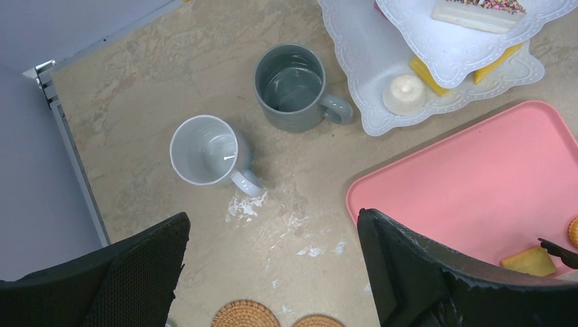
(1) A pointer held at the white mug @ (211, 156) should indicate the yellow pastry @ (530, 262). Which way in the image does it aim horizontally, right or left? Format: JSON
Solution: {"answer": "right"}
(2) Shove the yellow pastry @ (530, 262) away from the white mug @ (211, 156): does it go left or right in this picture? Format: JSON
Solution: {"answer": "right"}
